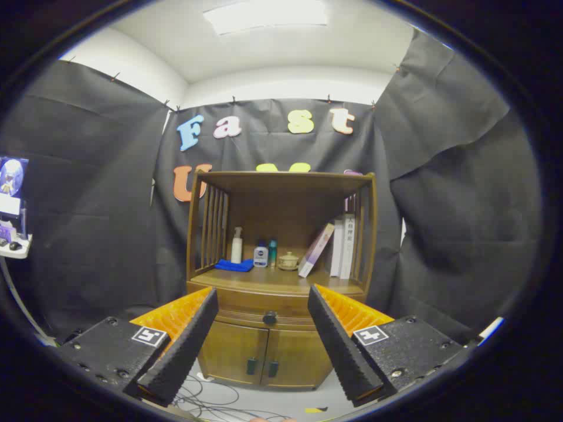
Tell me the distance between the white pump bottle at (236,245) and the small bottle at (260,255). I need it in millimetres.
119
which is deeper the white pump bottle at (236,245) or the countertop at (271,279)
white pump bottle
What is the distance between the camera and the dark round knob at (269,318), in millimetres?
436
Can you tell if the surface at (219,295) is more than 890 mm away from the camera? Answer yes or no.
No
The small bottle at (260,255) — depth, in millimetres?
800
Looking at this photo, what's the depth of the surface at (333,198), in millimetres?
861
